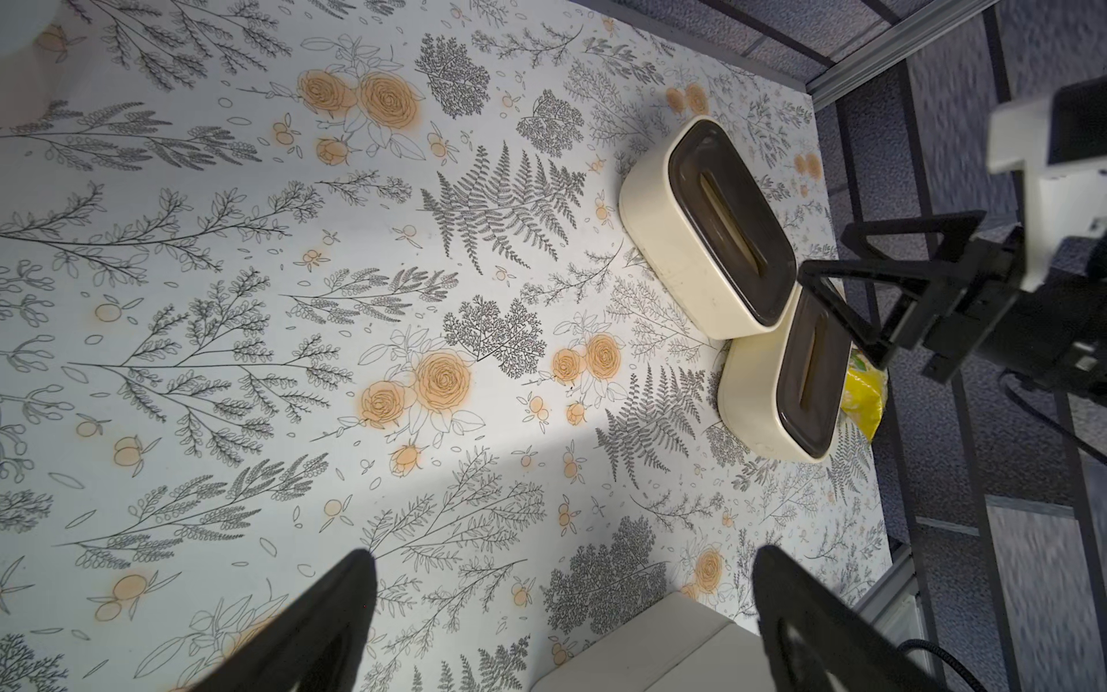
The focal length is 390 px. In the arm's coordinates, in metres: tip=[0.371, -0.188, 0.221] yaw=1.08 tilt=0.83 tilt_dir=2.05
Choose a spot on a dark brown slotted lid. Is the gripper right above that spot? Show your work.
Dark brown slotted lid: at (716, 191)
Spot straight below the gripper: (405, 474)
Gap right in the image: about 0.247 m
Gap up in the image: about 0.228 m
Image right, in the arm's axes = (cos(yaw), sin(yaw)) = (cos(1.08), sin(1.08)) = (0.471, 0.882)
Image up, in the arm's axes = (-sin(yaw), cos(yaw)) = (-0.882, 0.471)
Move = gap right * image right + gap up * image up = 0.247 * (0.471, 0.882) + 0.228 * (-0.882, 0.471) = (-0.085, 0.325) m
New position = tip + move = (0.371, -0.188) + (-0.085, 0.325) = (0.286, 0.137) m
Distance to move = sqrt((-0.085)^2 + 0.325^2) = 0.336 m
Lined up (within 0.02 m)? 0.336 >= 0.02, so no
